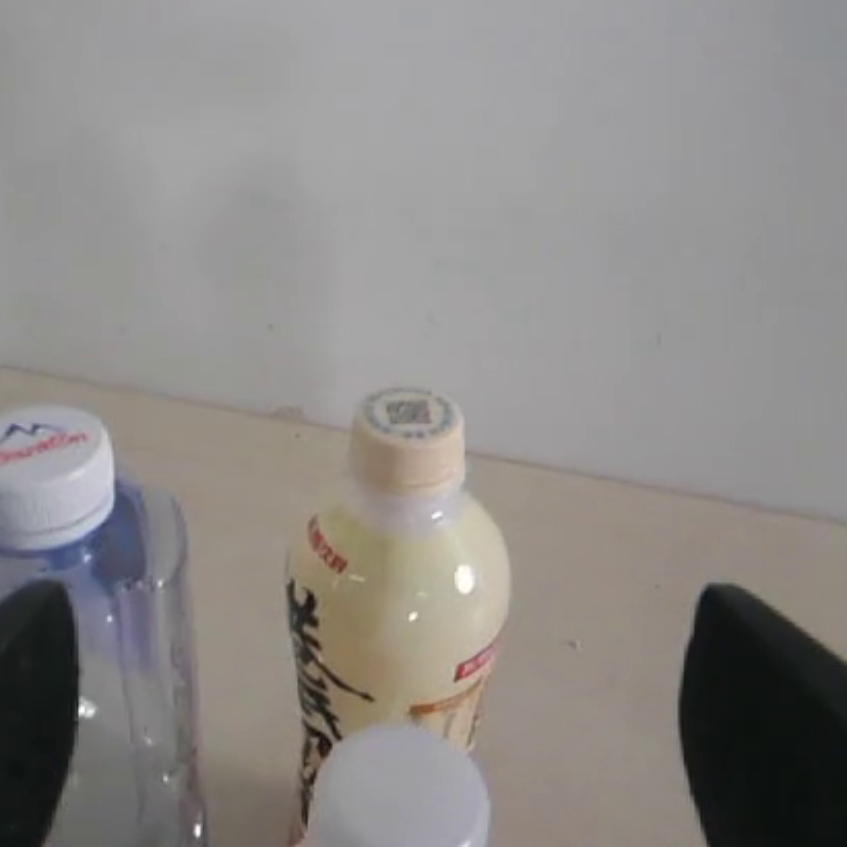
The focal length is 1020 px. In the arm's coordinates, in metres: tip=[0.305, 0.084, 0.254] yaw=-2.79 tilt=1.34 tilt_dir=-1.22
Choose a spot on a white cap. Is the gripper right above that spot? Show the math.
White cap: at (401, 804)
Going straight down, the gripper lands: below the picture
Gap right in the picture ≈ 0.004 m
Gap up in the picture ≈ 0.025 m
Picture right, in the arm's axes = (cos(yaw), sin(yaw)) = (cos(-2.79), sin(-2.79)) = (-0.939, -0.344)
Picture up, in the arm's axes = (-sin(yaw), cos(yaw)) = (0.344, -0.939)
Move = gap right × picture right + gap up × picture up = 0.004 × (-0.939, -0.344) + 0.025 × (0.344, -0.939) = (0.005, -0.025) m
Goal = tip + move = (0.305, 0.084) + (0.005, -0.025) = (0.310, 0.059) m
Length of the move = √(0.005² + (-0.025)²) = 0.025 m
Lined up (within 0.02 m)? 0.025 ≥ 0.02, so no
